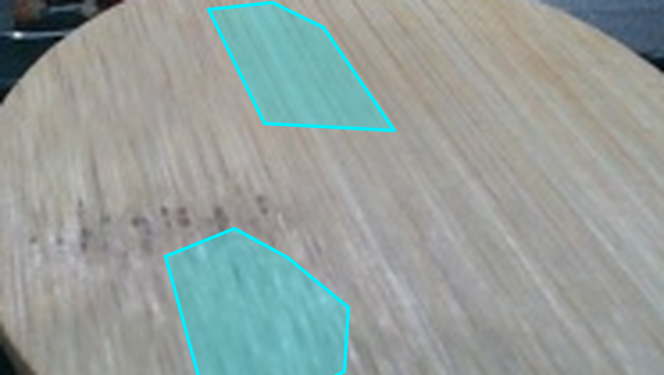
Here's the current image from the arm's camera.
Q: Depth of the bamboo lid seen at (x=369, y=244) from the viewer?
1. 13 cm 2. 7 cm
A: 2. 7 cm
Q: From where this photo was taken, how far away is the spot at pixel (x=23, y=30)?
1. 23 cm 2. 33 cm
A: 1. 23 cm
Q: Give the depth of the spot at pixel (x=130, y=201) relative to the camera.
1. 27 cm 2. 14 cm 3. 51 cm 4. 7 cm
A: 4. 7 cm
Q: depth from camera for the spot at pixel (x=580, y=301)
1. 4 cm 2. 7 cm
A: 2. 7 cm
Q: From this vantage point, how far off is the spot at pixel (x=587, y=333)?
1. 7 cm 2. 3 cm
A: 1. 7 cm
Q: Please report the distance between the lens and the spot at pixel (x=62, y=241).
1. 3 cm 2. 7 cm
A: 2. 7 cm
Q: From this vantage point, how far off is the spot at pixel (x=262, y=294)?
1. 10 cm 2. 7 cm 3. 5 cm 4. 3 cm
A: 2. 7 cm
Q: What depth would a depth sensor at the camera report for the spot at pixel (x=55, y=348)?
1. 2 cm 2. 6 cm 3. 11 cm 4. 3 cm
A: 2. 6 cm
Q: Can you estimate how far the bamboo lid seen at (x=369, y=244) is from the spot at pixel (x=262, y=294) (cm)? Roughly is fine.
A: 1 cm.
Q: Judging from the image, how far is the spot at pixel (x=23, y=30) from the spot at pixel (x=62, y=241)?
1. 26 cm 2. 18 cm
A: 2. 18 cm
